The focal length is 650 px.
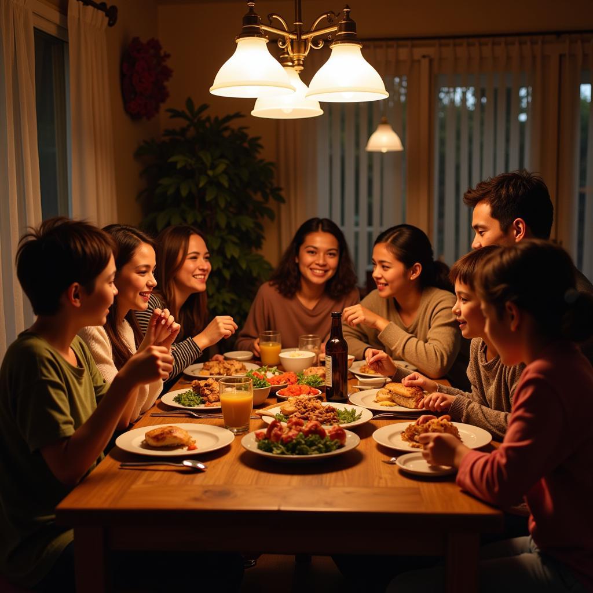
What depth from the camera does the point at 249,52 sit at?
1.93 meters

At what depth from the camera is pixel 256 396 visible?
2.05m

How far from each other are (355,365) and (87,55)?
221 centimetres

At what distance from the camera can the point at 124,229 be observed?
2.32m

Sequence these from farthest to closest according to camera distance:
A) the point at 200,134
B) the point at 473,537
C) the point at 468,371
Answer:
the point at 200,134 > the point at 468,371 > the point at 473,537

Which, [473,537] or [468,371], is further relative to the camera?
[468,371]

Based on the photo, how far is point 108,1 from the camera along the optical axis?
3.89 m

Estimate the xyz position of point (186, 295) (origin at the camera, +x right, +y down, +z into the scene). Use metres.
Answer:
(-0.51, 0.00, 3.04)

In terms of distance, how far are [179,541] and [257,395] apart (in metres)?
0.75

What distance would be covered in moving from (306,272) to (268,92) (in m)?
1.35

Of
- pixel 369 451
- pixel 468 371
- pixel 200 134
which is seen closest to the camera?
pixel 369 451

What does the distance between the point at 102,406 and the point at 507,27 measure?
4351 mm

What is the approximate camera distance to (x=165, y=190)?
422 cm

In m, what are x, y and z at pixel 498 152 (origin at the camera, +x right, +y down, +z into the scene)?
(1.49, -1.07, 4.82)

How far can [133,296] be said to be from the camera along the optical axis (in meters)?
2.25

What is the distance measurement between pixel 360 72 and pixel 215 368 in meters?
1.17

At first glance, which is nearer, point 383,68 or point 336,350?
point 336,350

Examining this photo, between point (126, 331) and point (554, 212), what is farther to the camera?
point (554, 212)

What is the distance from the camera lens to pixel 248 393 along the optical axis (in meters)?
1.78

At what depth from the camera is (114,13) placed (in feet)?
12.4

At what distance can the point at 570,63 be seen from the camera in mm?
4648

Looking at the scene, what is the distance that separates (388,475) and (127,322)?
1.21m

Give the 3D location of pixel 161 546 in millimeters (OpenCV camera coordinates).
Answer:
(-275, 512, 1336)
